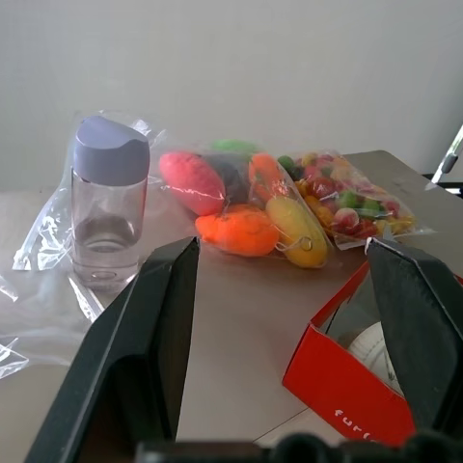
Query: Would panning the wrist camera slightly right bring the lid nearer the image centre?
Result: no
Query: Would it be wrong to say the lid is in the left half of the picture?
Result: no
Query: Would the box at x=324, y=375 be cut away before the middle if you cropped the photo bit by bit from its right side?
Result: yes
